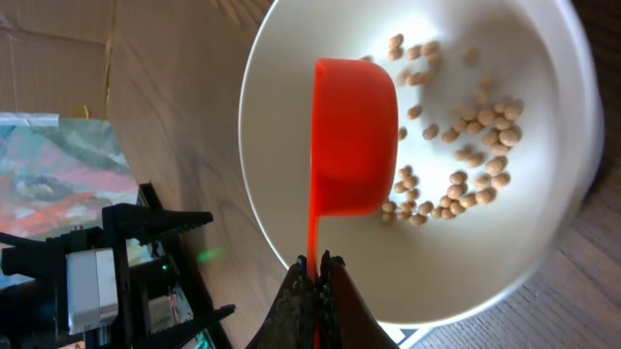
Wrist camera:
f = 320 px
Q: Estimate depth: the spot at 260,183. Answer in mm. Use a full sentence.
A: In this image, the depth of the spot at 260,183 is roughly 199 millimetres.
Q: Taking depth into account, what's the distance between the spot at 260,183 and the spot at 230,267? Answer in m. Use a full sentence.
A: The direct distance between the spot at 260,183 and the spot at 230,267 works out to 0.274 metres.
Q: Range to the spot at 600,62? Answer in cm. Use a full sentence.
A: Looking through the camera, the spot at 600,62 is about 15.1 centimetres away.
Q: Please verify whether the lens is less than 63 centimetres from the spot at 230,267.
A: Yep
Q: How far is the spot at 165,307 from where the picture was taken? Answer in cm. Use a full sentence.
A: The spot at 165,307 is at a depth of 52.6 centimetres.
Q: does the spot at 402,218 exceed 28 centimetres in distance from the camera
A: Nope
